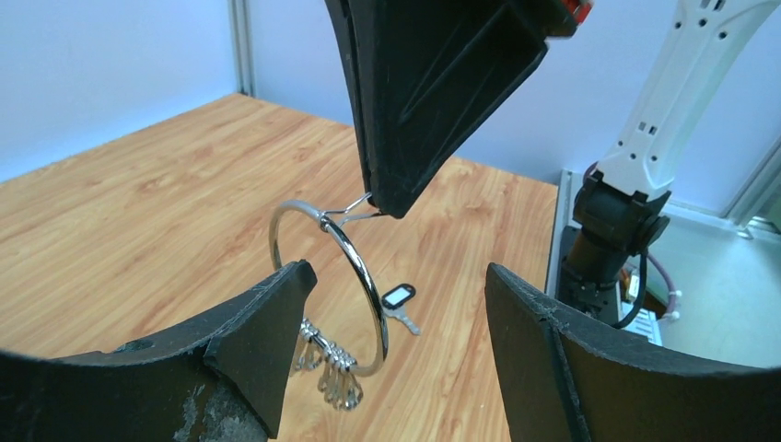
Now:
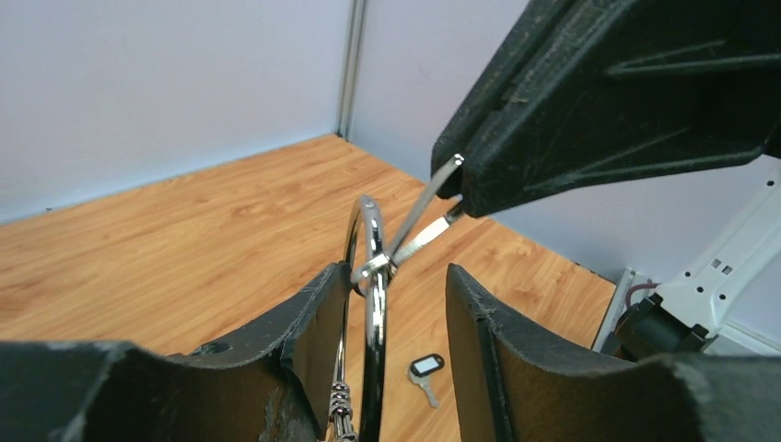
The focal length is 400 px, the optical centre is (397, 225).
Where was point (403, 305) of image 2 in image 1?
[358, 244]
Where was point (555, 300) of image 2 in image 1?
[507, 209]
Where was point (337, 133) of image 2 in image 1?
[241, 92]
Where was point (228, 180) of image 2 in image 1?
[123, 157]
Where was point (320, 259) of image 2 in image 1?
[255, 217]
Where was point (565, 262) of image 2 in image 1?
[507, 175]
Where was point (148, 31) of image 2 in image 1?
out of view
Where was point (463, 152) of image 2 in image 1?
moved
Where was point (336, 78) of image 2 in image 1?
[225, 27]
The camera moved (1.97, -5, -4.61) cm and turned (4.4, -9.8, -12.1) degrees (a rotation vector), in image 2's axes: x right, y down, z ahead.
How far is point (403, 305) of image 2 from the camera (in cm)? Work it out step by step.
In image 1: (358, 244)
Lens distortion: small
With the camera's turn undone = (358, 244) rotated by (-4.4, 9.8, 12.1) degrees = (420, 273)
Shift in y = 273 - 305 = -32 px
Pixels from centre = 273 - 225 = 48 px
Depth = (focal length · move down - pixels from centre · move ahead) / shift = (400 · (-5) - 48 · (-4.61)) / (-32) = (-2000 - (-221.28)) / (-32) = -1778.72 / (-32) = 55.6 cm
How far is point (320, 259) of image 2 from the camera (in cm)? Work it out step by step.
In image 1: (255, 217)
Lens distortion: small
With the camera's turn undone = (255, 217) rotated by (-4.4, 9.8, 12.1) degrees = (329, 226)
Shift in y = 226 - 259 = -33 px
Pixels from centre = 226 - 225 = 1 px
Depth = (focal length · move down - pixels from centre · move ahead) / shift = (400 · (-5) - 1 · (-4.61)) / (-33) = (-2000 - (-4.61)) / (-33) = -1995.39 / (-33) = 60.5 cm
